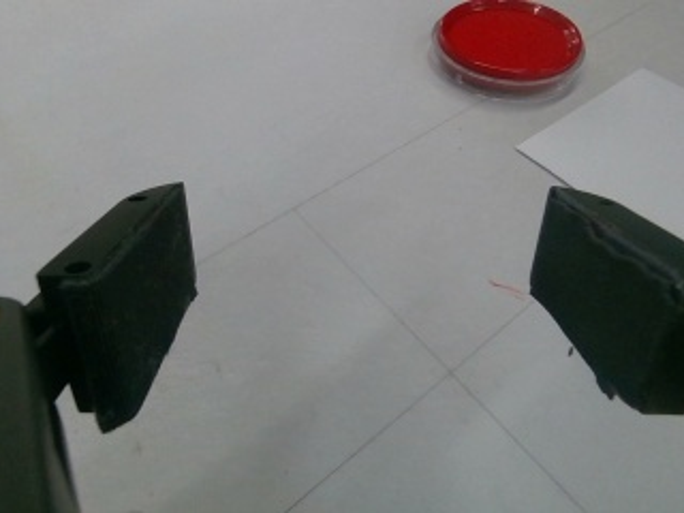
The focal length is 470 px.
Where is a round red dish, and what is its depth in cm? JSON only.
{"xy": [507, 41], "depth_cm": 24.8}
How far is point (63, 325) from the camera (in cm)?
7.1
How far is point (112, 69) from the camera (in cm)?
25.8
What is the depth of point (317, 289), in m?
0.17
